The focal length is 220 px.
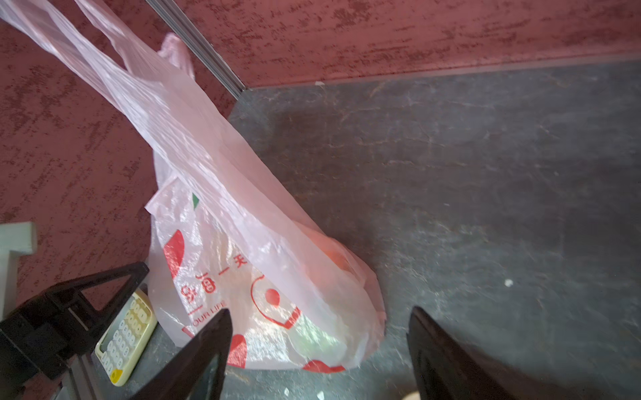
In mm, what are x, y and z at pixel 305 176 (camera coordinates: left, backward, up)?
(18, -419, 30)

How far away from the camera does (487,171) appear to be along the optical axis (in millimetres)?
282

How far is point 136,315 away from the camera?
1.442 feet

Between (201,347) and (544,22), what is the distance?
466 mm

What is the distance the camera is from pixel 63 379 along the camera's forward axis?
1.640 ft

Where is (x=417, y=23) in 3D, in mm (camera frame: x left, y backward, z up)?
(-158, -348, 247)

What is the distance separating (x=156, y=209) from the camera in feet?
0.717

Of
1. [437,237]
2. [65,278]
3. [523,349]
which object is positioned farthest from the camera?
[65,278]

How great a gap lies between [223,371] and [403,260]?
0.817 feet

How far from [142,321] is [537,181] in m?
0.648

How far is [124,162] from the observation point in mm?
523

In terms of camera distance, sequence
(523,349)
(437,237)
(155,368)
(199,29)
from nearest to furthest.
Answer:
1. (523,349)
2. (437,237)
3. (155,368)
4. (199,29)

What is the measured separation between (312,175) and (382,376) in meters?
0.286

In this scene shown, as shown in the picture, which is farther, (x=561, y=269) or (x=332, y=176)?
(x=332, y=176)

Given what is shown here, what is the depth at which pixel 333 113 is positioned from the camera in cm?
45.3

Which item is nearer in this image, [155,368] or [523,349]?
[523,349]

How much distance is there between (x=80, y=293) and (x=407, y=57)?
0.551 meters

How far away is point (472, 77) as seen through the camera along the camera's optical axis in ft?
1.133

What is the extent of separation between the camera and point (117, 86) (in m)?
0.136

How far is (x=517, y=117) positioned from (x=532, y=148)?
47 mm

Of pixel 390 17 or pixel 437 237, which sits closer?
pixel 437 237

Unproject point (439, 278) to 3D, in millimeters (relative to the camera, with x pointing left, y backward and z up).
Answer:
(-144, -261, -92)

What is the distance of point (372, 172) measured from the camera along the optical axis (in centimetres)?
35.7
